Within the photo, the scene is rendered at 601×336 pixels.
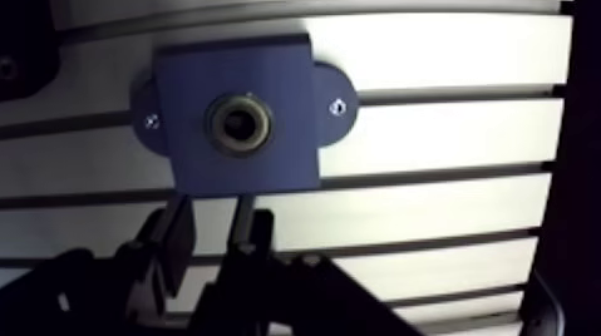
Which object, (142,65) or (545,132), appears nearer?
(142,65)

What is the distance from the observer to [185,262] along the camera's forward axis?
162mm

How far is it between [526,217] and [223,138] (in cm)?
19.9

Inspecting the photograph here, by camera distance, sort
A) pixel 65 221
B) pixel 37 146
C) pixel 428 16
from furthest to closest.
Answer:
pixel 65 221
pixel 37 146
pixel 428 16

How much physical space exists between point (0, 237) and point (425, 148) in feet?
0.946

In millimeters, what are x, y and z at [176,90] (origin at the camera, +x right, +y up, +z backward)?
(-59, 36, -220)

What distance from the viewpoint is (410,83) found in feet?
0.808

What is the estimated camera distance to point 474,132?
0.858ft

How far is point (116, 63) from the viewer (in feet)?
0.779

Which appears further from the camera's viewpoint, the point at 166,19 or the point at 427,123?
the point at 427,123

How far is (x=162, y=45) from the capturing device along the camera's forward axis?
234 mm

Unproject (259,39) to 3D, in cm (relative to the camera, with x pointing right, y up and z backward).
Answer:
(-2.0, 6.1, -22.3)

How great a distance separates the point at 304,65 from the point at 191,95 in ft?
0.180

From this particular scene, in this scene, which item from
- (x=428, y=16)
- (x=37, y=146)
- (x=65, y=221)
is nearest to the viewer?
(x=428, y=16)

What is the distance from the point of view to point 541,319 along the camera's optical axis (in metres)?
0.328

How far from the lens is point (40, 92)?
0.795 ft

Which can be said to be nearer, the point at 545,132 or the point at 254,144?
the point at 254,144

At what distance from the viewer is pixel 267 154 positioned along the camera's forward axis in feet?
0.774

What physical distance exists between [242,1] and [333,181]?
11.4 cm

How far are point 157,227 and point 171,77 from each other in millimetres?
92

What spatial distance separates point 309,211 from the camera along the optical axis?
28.2 cm

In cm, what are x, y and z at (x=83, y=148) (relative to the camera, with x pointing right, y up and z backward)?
(-12.6, 1.1, -26.0)

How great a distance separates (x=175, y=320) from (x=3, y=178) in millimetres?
154
